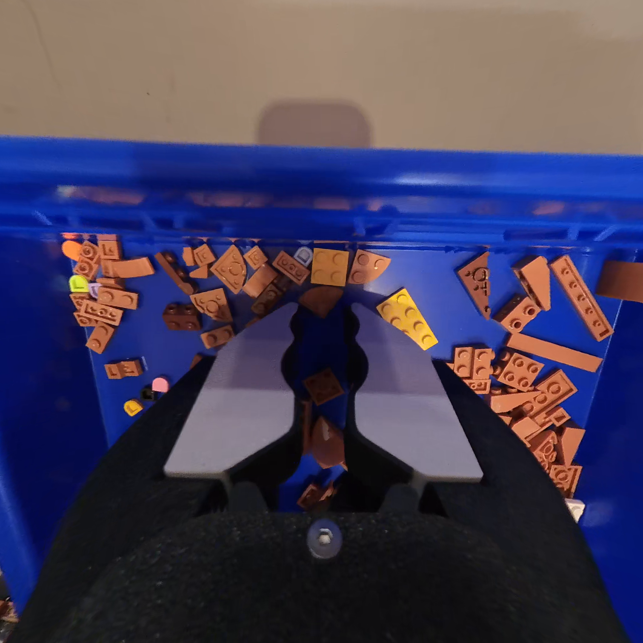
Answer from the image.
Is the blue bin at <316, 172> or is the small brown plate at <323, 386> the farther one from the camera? the small brown plate
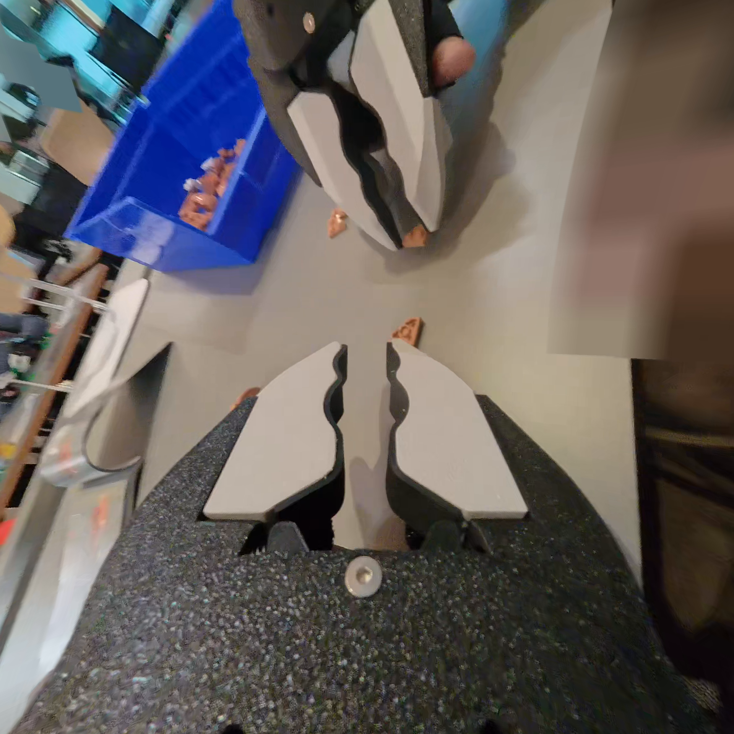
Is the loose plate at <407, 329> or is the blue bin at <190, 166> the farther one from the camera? the blue bin
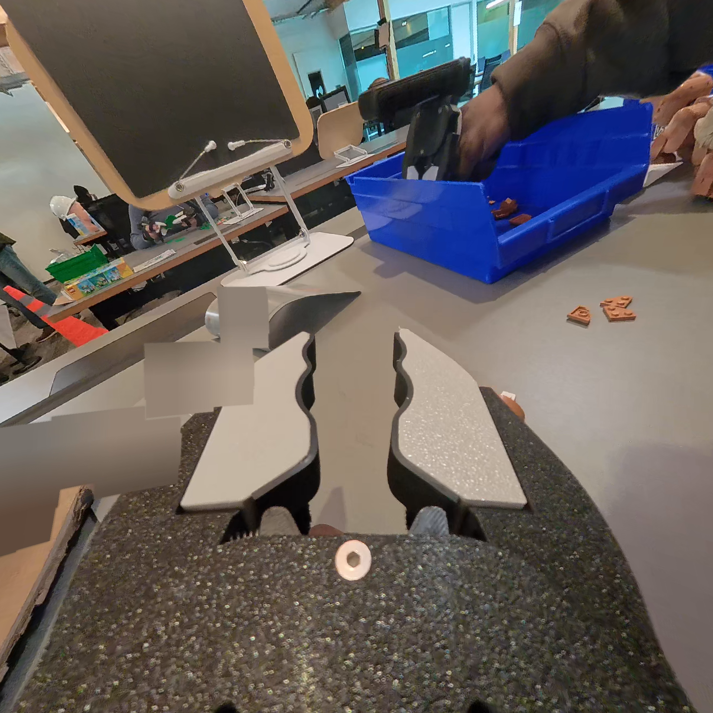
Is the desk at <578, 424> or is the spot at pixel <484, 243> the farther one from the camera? the spot at pixel <484, 243>
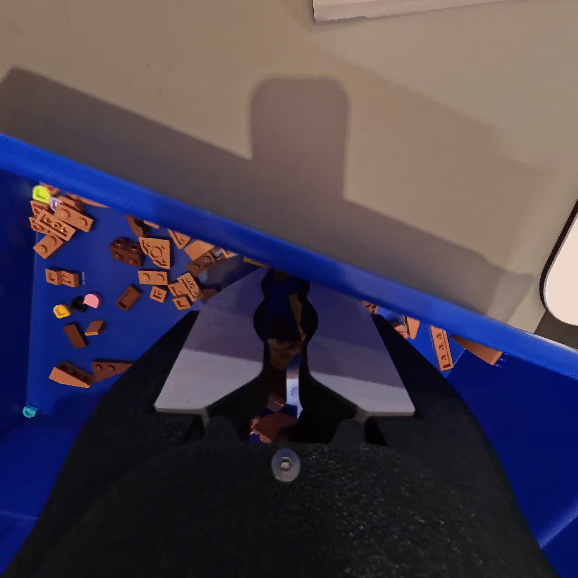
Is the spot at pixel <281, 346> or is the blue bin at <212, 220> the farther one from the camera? the spot at pixel <281, 346>
